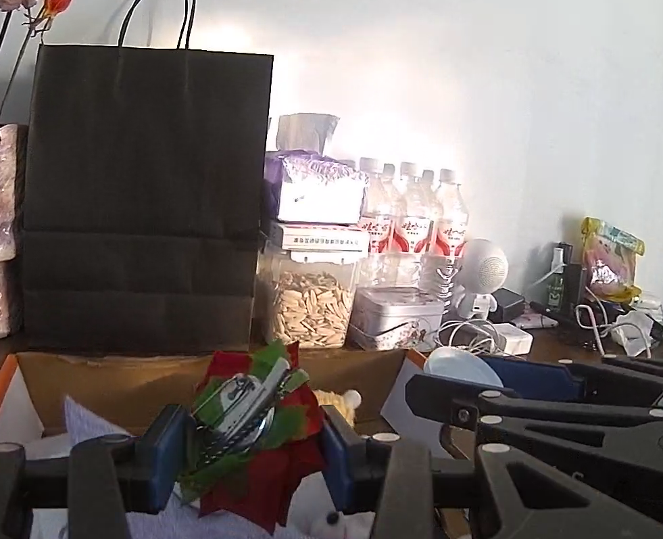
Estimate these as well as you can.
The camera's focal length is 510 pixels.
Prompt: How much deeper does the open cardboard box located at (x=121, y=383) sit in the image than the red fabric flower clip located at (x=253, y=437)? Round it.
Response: approx. 22 cm

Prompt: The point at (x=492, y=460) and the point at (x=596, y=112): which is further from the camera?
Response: the point at (x=596, y=112)

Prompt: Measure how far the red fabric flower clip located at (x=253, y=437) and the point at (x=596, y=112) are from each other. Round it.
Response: approx. 93 cm

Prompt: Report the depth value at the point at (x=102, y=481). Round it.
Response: approx. 7 cm

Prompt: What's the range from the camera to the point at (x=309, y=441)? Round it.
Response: approx. 13 cm

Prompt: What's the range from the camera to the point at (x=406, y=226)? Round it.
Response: approx. 67 cm

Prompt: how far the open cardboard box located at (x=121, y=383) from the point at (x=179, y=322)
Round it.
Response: approx. 19 cm

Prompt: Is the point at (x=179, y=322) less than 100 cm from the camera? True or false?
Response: true

